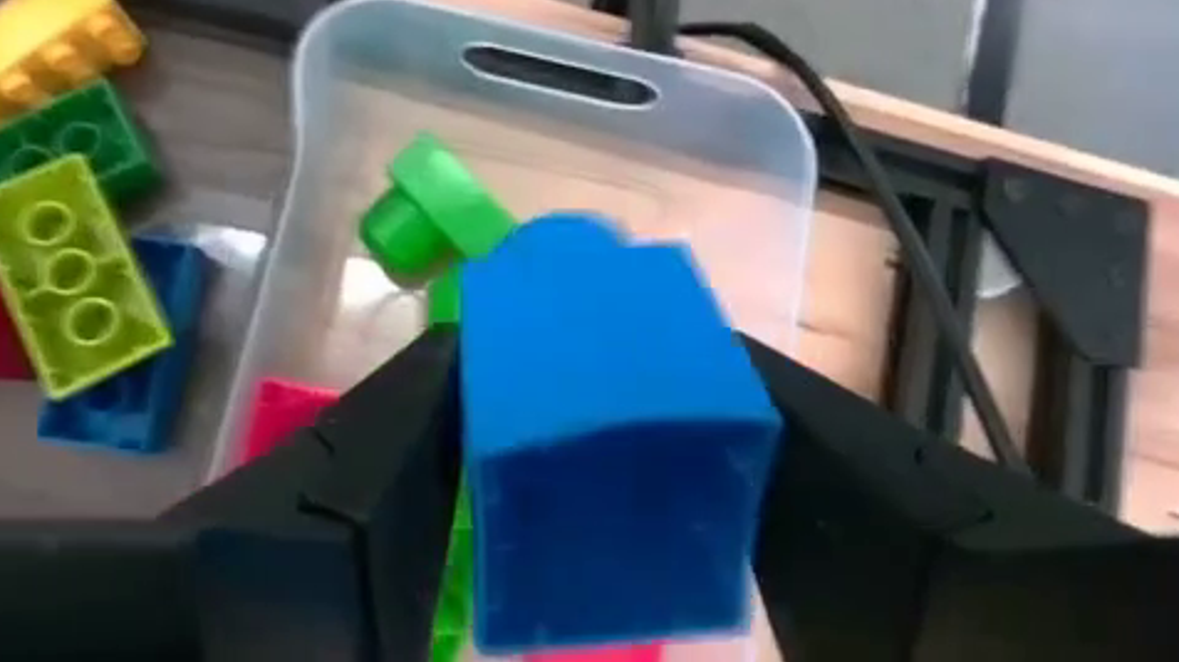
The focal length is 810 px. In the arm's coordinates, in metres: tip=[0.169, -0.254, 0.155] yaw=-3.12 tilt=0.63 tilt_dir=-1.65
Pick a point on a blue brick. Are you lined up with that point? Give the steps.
Blue brick: pixel (600, 430)
Going straight down, the gripper lands at: (590, 358)
Gap right in the picture ≈ -0.004 m
Gap up in the picture ≈ -0.010 m
Picture right, in the arm's axes = (cos(yaw), sin(yaw)) = (cos(-3.12), sin(-3.12)) = (-1.000, -0.022)
Picture up, in the arm's axes = (-sin(yaw), cos(yaw)) = (0.022, -1.000)
Move = gap right * picture right + gap up * picture up = -0.004 * (-1.000, -0.022) + (-0.010) * (0.022, -1.000) = (0.004, 0.010) m
New position = tip + move = (0.169, -0.254) + (0.004, 0.010) = (0.173, -0.244) m
Distance to move = sqrt(0.004^2 + 0.010^2) = 0.011 m
Lined up (within 0.02 m)? 0.011 < 0.02, so yes
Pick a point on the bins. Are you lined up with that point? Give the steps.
Bins: pixel (563, 120)
Going straight down, the gripper lands at: (590, 358)
Gap right in the picture ≈ 0.016 m (as if seen from straight overhead; perspective puts the point's pixel left of the landing spot)
Gap up in the picture ≈ 0.094 m
Picture right, in the arm's axes = (cos(yaw), sin(yaw)) = (cos(-3.12), sin(-3.12)) = (-1.000, -0.022)
Picture up, in the arm's axes = (-sin(yaw), cos(yaw)) = (0.022, -1.000)
Move = gap right * picture right + gap up * picture up = 0.016 * (-1.000, -0.022) + 0.094 * (0.022, -1.000) = (-0.014, -0.094) m
New position = tip + move = (0.169, -0.254) + (-0.014, -0.094) = (0.155, -0.348) m
Distance to move = sqrt((-0.014)^2 + (-0.094)^2) = 0.095 m
Lined up (within 0.02 m)? 0.095 >= 0.02, so no
